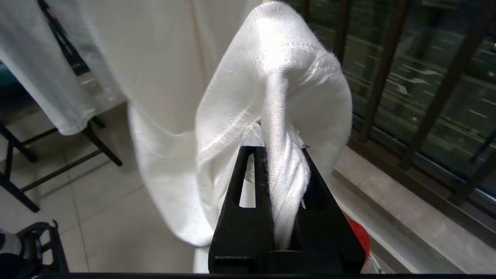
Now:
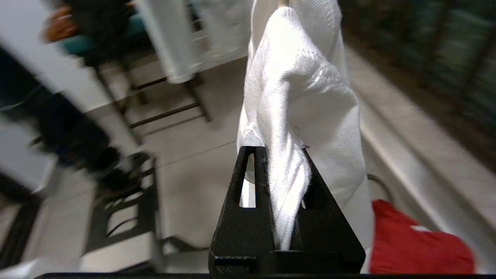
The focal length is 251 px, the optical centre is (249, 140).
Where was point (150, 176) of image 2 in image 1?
[50, 251]
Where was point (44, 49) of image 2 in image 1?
out of view
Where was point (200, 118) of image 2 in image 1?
[109, 164]
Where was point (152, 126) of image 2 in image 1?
[49, 186]
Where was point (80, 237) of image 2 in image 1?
out of view
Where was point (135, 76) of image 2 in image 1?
[14, 132]
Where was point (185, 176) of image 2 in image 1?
[103, 232]
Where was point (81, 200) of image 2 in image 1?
out of view
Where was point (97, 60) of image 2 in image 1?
out of view
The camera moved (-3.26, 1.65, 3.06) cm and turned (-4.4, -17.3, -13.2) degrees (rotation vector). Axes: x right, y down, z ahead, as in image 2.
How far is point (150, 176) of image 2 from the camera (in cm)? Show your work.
Match in image 1: (50, 251)
Lens distortion: small
With the camera's turn undone = (50, 251) rotated by (4.4, 17.3, 13.2) degrees = (141, 181)
Shift in x = 141 - 150 = -9 px, too small to triangulate
Depth by eye ~ 56.5 cm
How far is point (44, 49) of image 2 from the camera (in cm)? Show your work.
Match in image 1: out of view, so can't triangulate
Depth by eye ~ 137.2 cm
